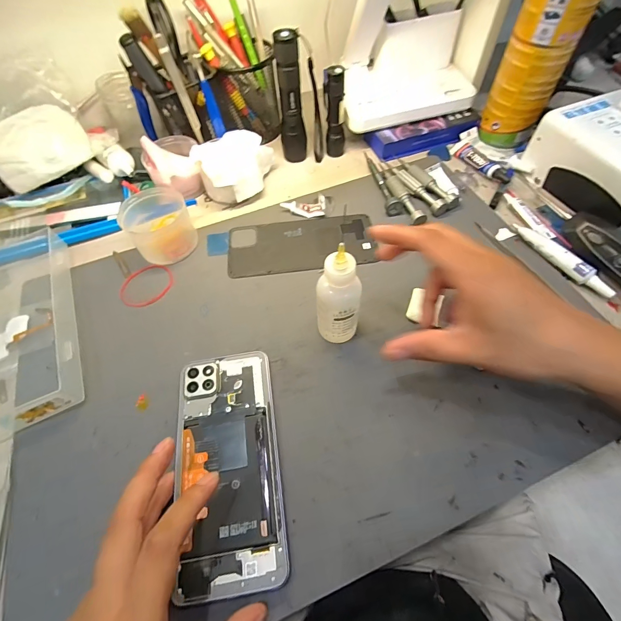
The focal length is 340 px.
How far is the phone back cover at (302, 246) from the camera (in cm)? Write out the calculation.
Opposite edges: (227, 257), (372, 240)
Actual size parallel to the image plane ~ 15.6 cm
Apparent size = sqrt((372 - 227)**2 + (257 - 240)**2) = 146 px
Depth = focal length * actual size / apparent size = 340 * 15.6 / 146 = 36.3 cm
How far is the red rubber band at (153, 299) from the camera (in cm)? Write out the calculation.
Opposite edges: (119, 299), (172, 272)
Actual size parallel to the image plane ~ 5.9 cm
Apparent size = sqrt((172 - 119)**2 + (299 - 272)**2) = 59 px
Depth = focal length * actual size / apparent size = 340 * 5.9 / 59 = 34.0 cm
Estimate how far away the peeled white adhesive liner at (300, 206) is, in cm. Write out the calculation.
Opposite edges: (281, 207), (325, 197)
Actual size parallel to the image plane ~ 5.1 cm
Apparent size = sqrt((325 - 281)**2 + (207 - 197)**2) = 45 px
Depth = focal length * actual size / apparent size = 340 * 5.1 / 45 = 38.5 cm
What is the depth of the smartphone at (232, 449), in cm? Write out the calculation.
Opposite edges: (213, 359), (232, 598)
Actual size parallel to the image plane ~ 17.5 cm
Apparent size = sqrt((232 - 213)**2 + (598 - 359)**2) = 240 px
Depth = focal length * actual size / apparent size = 340 * 17.5 / 240 = 24.8 cm
